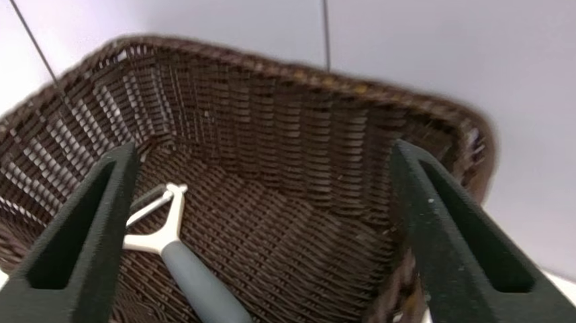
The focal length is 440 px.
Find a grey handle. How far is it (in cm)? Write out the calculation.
Position in the image: (219, 309)
Edges: (191, 305), (222, 283)
Apparent span = √((222 - 191)² + (305 - 283)²) = 38 px
Real span ≈ 2.2 cm
Distance = focal length · real span / apparent span = 440 · 2.2 / 38 = 25.5 cm
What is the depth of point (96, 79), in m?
0.356
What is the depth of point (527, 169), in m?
0.230
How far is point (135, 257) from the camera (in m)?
0.316
